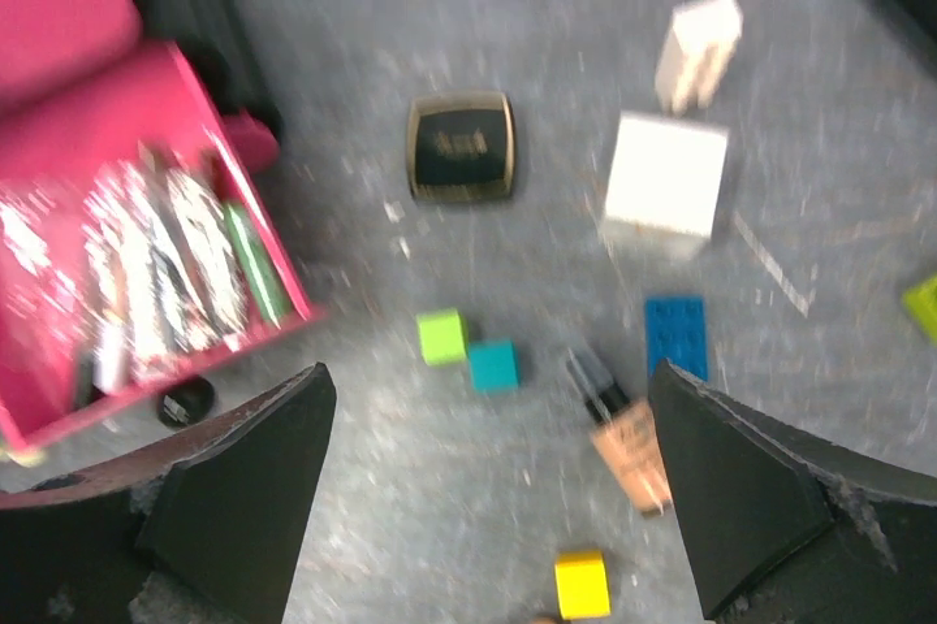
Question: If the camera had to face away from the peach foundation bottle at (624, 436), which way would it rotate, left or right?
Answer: left

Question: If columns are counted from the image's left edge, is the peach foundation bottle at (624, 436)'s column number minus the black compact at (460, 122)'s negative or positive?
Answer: positive

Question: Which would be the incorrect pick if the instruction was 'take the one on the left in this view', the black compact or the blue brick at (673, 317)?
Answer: the blue brick

